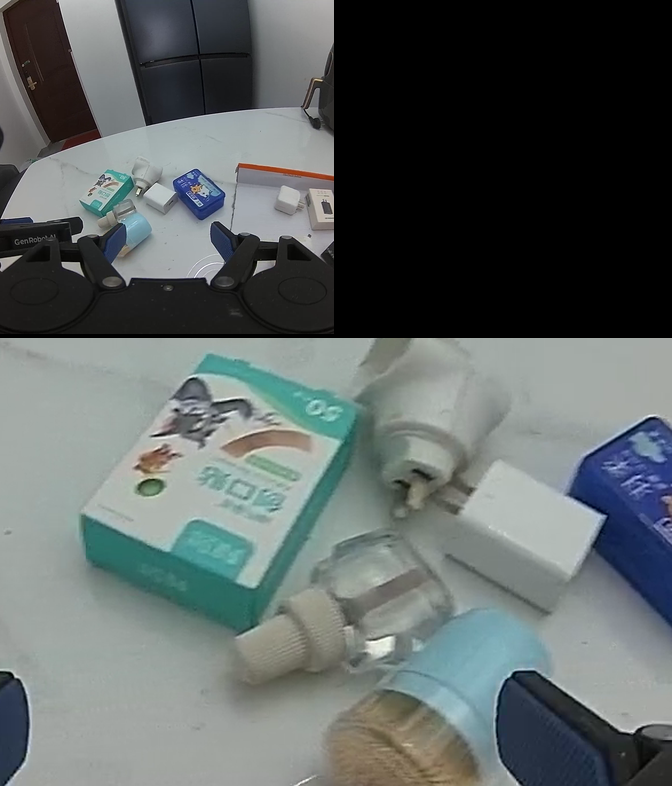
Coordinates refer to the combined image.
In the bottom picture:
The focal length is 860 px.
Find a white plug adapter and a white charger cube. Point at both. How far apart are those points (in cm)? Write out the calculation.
White plug adapter: pixel (423, 412), depth: about 32.7 cm
White charger cube: pixel (520, 536), depth: about 30.8 cm
Difference in the image plane: about 5.7 cm
Depth difference = 32.7 - 30.8 = 1.9 cm
Distance = sqrt(difference in the image plane^2 + depth difference^2) = sqrt(5.7^2 + 1.9^2) = 6.0 cm
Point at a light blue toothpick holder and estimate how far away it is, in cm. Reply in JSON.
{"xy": [434, 716], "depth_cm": 23.9}
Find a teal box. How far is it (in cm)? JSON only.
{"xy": [224, 505], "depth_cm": 30.2}
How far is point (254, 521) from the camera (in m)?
0.30
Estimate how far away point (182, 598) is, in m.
0.30
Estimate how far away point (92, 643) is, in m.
0.30
